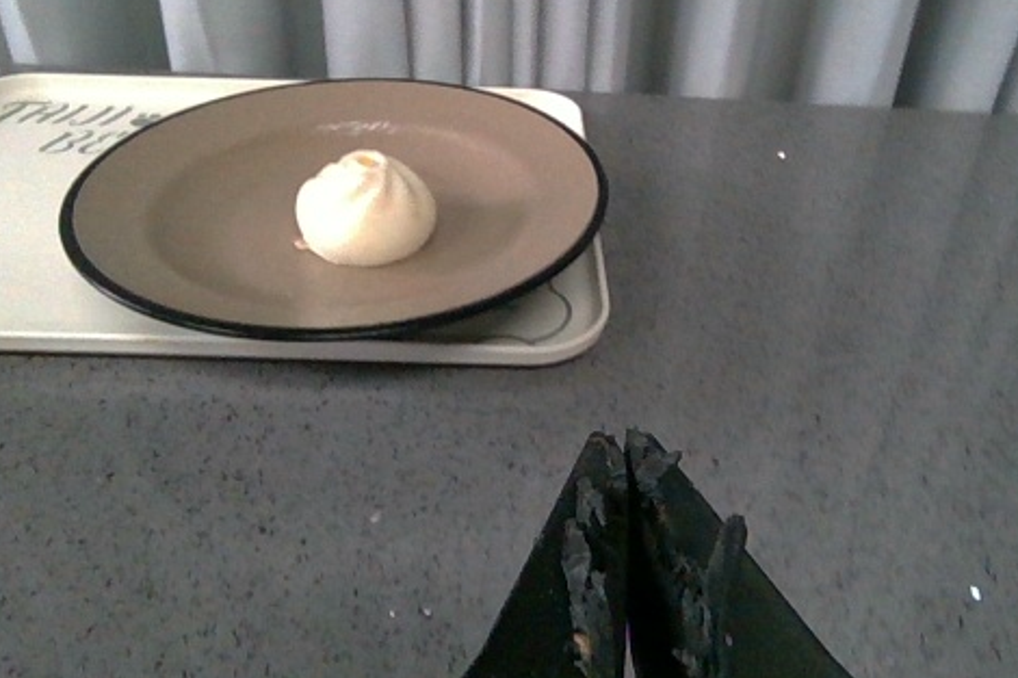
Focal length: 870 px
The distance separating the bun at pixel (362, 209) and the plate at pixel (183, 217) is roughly 9 cm.
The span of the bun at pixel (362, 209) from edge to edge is 6 cm.
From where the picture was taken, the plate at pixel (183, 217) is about 38 cm away.
